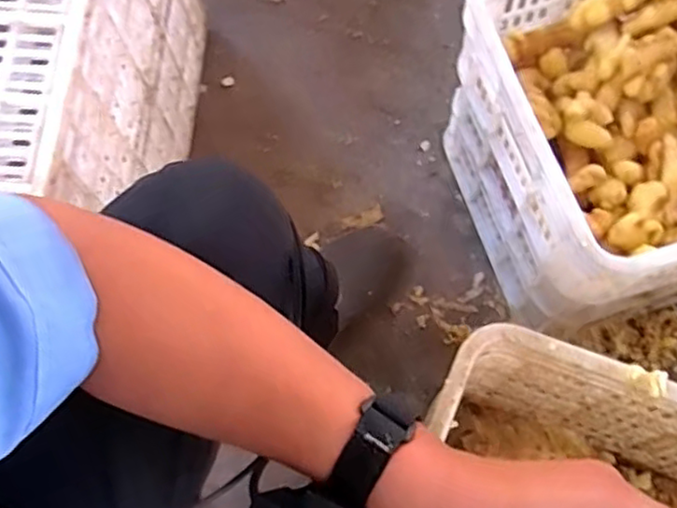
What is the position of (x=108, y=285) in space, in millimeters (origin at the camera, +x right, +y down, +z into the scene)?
(-102, 16, 301)

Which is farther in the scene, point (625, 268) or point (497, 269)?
point (497, 269)

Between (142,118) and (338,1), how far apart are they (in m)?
0.41

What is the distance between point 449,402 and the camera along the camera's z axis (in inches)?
20.71

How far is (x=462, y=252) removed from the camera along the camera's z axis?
2.899ft

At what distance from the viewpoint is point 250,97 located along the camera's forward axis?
99.0 cm

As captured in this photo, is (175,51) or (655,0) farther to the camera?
(175,51)

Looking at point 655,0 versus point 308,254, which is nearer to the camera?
point 308,254

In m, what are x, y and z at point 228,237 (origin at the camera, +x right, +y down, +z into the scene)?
(-0.064, -0.008, 0.396)

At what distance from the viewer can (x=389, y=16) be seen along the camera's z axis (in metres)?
1.02

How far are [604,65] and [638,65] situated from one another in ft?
0.12

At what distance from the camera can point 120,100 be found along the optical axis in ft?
2.35

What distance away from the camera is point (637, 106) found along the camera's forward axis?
2.473ft

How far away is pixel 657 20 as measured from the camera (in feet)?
2.49

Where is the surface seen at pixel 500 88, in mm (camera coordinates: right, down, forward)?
(162, -161, 662)

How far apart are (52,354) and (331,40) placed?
824mm

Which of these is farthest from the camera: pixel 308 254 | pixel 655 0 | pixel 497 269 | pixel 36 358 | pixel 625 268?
pixel 497 269

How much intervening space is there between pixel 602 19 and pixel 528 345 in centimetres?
41.7

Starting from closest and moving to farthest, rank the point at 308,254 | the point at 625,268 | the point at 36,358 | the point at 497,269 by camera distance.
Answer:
the point at 36,358 → the point at 625,268 → the point at 308,254 → the point at 497,269

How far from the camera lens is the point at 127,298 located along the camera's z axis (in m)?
0.30

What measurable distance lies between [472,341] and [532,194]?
0.21m

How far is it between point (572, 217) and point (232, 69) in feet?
1.99

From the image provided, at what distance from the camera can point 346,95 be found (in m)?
0.98
